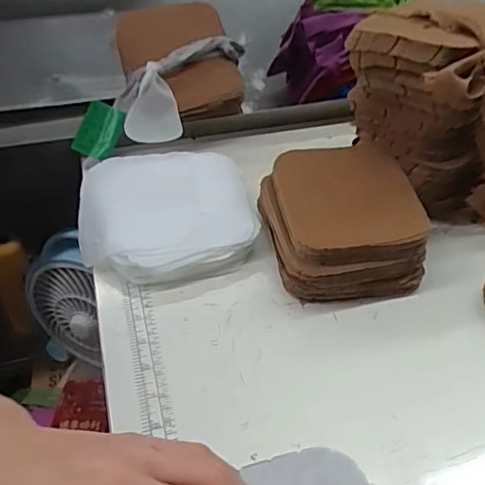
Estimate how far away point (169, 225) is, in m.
0.500
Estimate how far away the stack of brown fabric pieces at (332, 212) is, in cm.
49.4
